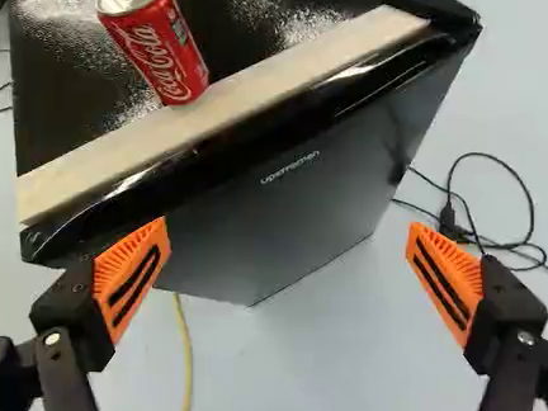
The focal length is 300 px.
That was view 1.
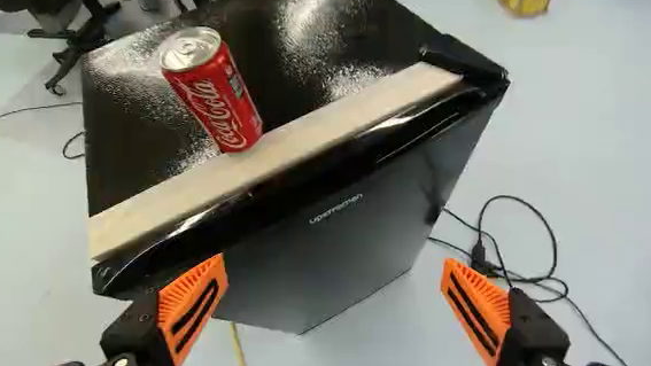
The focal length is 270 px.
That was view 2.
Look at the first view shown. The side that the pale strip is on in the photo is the left.
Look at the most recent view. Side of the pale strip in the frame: left.
